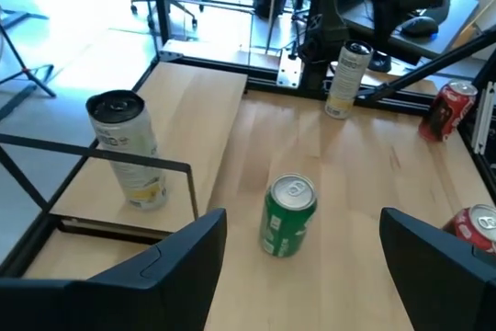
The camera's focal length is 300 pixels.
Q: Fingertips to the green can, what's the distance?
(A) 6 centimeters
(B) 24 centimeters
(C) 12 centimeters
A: (B) 24 centimeters
